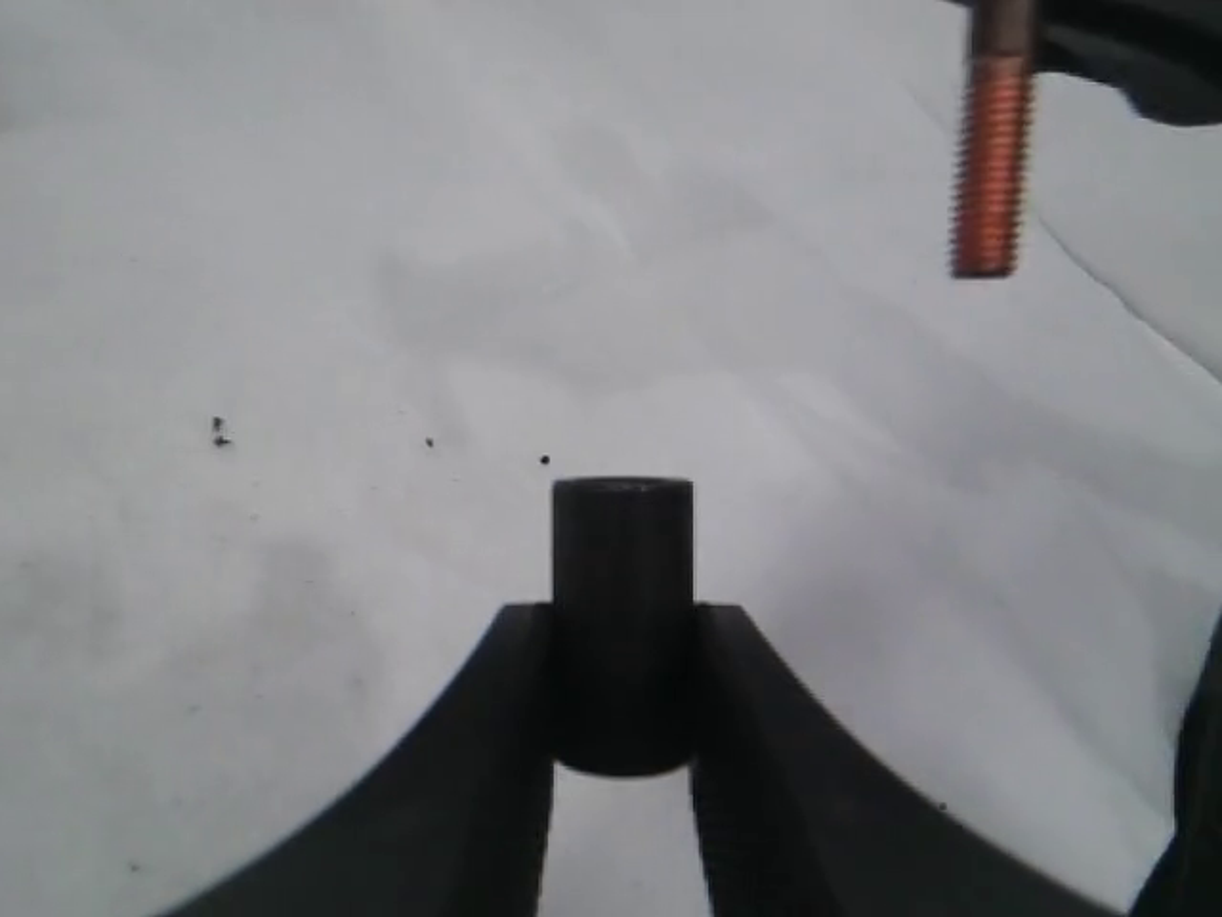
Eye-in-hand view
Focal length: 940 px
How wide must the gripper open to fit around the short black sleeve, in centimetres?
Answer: 1.7 cm
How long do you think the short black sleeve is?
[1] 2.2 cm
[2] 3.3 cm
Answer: [2] 3.3 cm
